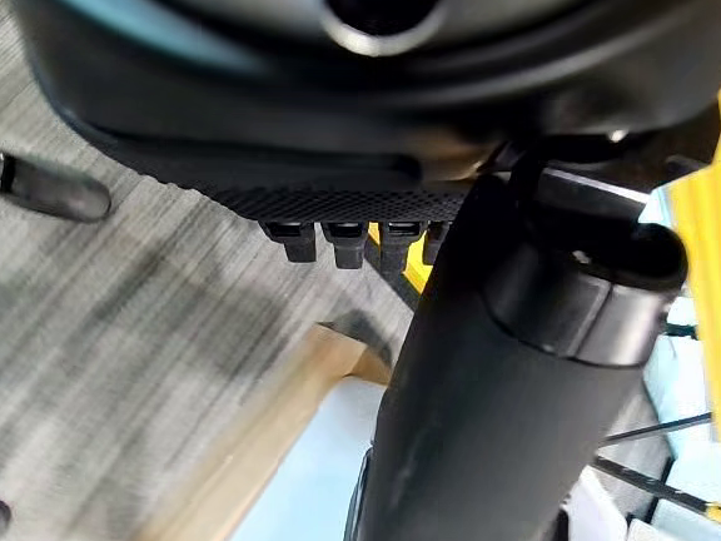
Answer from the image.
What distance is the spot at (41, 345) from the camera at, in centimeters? The spot at (41, 345) sits about 52.3 cm away.
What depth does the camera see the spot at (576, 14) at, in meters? The depth is 0.041 m.
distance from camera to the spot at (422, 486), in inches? Somewhere near 3.4 in.
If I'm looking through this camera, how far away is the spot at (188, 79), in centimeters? Estimated at 5.2 cm.
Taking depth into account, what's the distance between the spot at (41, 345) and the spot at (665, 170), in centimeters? 67.1 cm
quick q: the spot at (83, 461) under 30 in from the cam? yep
